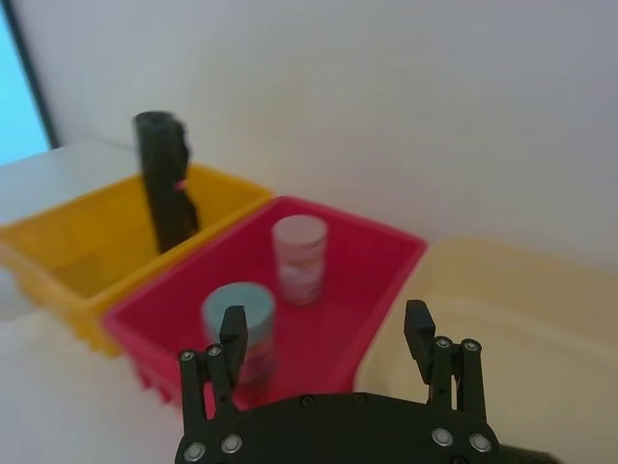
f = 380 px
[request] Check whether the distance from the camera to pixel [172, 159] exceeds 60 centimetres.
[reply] no
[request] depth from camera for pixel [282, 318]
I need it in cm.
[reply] 37 centimetres
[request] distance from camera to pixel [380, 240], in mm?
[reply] 387 millimetres
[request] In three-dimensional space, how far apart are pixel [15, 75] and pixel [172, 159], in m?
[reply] 0.66 metres
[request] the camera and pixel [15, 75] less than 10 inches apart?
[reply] no
